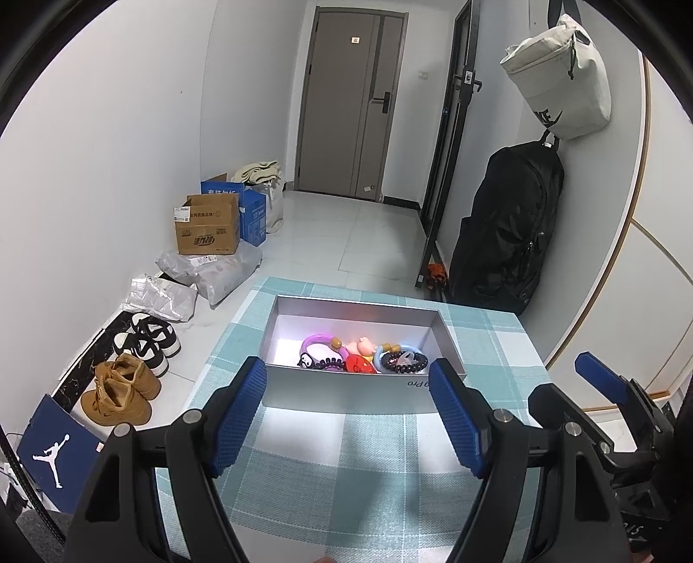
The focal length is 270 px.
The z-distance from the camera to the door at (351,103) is 1.940 m.
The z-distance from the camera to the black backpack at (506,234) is 0.465 m.
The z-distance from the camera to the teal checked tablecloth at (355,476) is 0.183 m.
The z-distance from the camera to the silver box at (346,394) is 0.216 m.
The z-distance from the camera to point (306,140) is 2.187 m.
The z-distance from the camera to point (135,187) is 0.675 m.
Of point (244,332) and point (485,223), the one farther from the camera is point (485,223).
